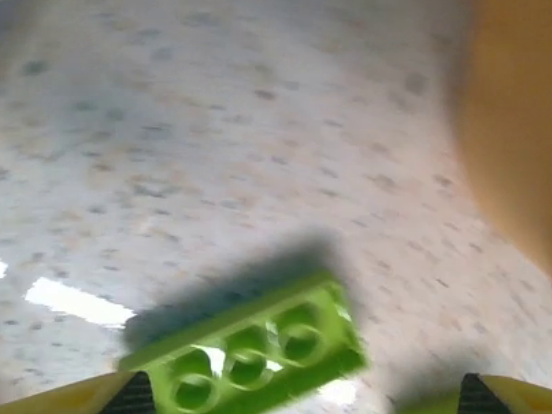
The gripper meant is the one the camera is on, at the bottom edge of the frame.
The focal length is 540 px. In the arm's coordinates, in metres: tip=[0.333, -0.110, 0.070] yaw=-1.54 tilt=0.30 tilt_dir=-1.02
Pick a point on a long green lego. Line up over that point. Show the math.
Long green lego: at (241, 359)
Where the gripper would land: (251, 261)
Offset right in the picture ≈ -0.005 m
Offset up in the picture ≈ -0.028 m
Picture right, in the arm's axes = (cos(yaw), sin(yaw)) = (cos(-1.54), sin(-1.54)) = (0.031, -1.000)
Picture up, in the arm's axes = (-sin(yaw), cos(yaw)) = (1.000, 0.031)
Move = offset right × picture right + offset up × picture up = -0.005 × (0.031, -1.000) + (-0.028) × (1.000, 0.031) = (-0.028, 0.004) m
New position = tip + move = (0.333, -0.110) + (-0.028, 0.004) = (0.305, -0.106) m
Length of the move = √((-0.028)² + 0.004²) = 0.028 m
Already lined up (within 0.02 m)? 0.028 ≥ 0.02, so no
